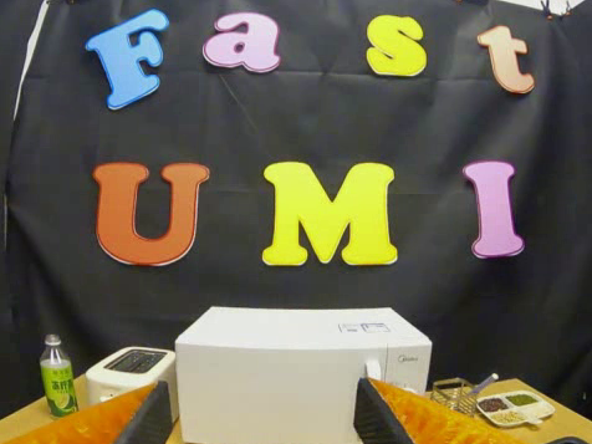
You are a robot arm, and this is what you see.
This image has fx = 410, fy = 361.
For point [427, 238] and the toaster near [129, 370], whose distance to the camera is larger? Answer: point [427, 238]
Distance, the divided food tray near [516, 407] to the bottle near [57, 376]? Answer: 34.5 in
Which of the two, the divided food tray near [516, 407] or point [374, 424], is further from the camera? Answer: the divided food tray near [516, 407]
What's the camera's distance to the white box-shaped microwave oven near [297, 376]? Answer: 21.7 in
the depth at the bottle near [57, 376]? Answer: 22.2 in
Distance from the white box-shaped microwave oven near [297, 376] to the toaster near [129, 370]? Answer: 10.6 in
